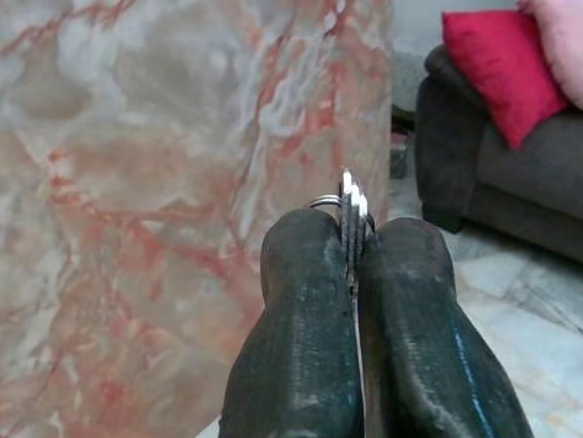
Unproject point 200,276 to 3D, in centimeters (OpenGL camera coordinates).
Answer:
(-11.6, -7.4, -64.4)

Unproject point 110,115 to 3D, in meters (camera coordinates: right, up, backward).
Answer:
(-0.174, 0.099, -0.490)

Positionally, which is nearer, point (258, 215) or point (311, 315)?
point (311, 315)

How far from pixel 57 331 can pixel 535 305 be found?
1118mm

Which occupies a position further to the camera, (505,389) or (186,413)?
(186,413)

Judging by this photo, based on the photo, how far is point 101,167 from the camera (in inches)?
19.64

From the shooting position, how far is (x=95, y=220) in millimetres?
511

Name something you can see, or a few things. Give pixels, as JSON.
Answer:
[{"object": "key ring", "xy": [349, 206]}]

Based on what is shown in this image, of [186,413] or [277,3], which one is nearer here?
[277,3]

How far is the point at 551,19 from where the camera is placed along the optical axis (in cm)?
114.6

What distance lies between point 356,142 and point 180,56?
369 millimetres

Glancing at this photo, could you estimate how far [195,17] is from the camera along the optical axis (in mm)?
529

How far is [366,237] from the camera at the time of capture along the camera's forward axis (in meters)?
0.099

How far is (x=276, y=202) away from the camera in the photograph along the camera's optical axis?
28.05 inches

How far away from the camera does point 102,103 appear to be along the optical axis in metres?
0.481

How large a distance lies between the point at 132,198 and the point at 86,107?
10.5 centimetres

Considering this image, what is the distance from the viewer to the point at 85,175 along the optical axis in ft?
1.606

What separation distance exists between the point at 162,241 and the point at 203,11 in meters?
0.254
